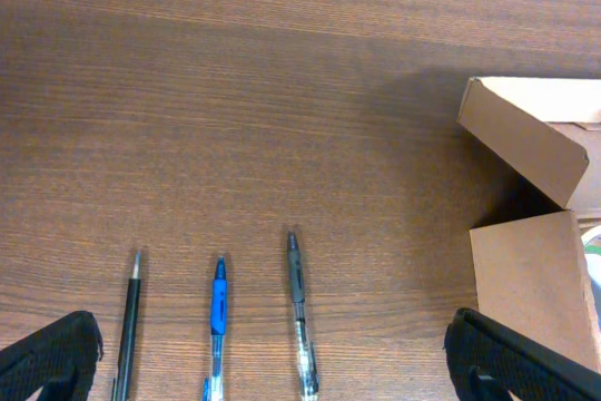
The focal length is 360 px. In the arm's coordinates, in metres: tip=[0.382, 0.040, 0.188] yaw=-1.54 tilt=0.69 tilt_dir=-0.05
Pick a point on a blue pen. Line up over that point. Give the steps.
Blue pen: pixel (218, 306)
Going straight down, the gripper lands at: (259, 300)
Gap right in the image ≈ -0.030 m
Gap up in the image ≈ -0.005 m
Image right, in the arm's axes = (cos(yaw), sin(yaw)) = (cos(-1.54), sin(-1.54)) = (0.031, -1.000)
Image up, in the arm's axes = (-sin(yaw), cos(yaw)) = (1.000, 0.031)
Move = gap right · image right + gap up · image up = -0.030 · (0.031, -1.000) + (-0.005) · (1.000, 0.031) = (-0.006, 0.030) m
New position = tip + move = (0.382, 0.040) + (-0.006, 0.030) = (0.376, 0.070) m
Distance to move = √((-0.006)² + 0.030²) = 0.031 m
Already lined up (within 0.02 m)? 0.031 ≥ 0.02, so no
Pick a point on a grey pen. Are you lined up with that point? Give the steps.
Grey pen: pixel (305, 345)
Going straight down, the gripper lands at: (259, 300)
Gap right in the image ≈ 0.037 m
Gap up in the image ≈ -0.034 m
Image right, in the arm's axes = (cos(yaw), sin(yaw)) = (cos(-1.54), sin(-1.54)) = (0.031, -1.000)
Image up, in the arm's axes = (-sin(yaw), cos(yaw)) = (1.000, 0.031)
Move = gap right · image right + gap up · image up = 0.037 · (0.031, -1.000) + (-0.034) · (1.000, 0.031) = (-0.033, -0.038) m
New position = tip + move = (0.382, 0.040) + (-0.033, -0.038) = (0.349, 0.002) m
Distance to move = √((-0.033)² + (-0.038)²) = 0.050 m
Lined up (within 0.02 m)? 0.050 ≥ 0.02, so no
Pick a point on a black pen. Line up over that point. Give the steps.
Black pen: pixel (122, 380)
Going straight down, the gripper lands at: (259, 300)
Gap right in the image ≈ -0.098 m
Gap up in the image ≈ -0.058 m
Image right, in the arm's axes = (cos(yaw), sin(yaw)) = (cos(-1.54), sin(-1.54)) = (0.031, -1.000)
Image up, in the arm's axes = (-sin(yaw), cos(yaw)) = (1.000, 0.031)
Move = gap right · image right + gap up · image up = -0.098 · (0.031, -1.000) + (-0.058) · (1.000, 0.031) = (-0.061, 0.096) m
New position = tip + move = (0.382, 0.040) + (-0.061, 0.096) = (0.321, 0.136) m
Distance to move = √((-0.061)² + 0.096²) = 0.114 m
Already lined up (within 0.02 m)? 0.114 ≥ 0.02, so no
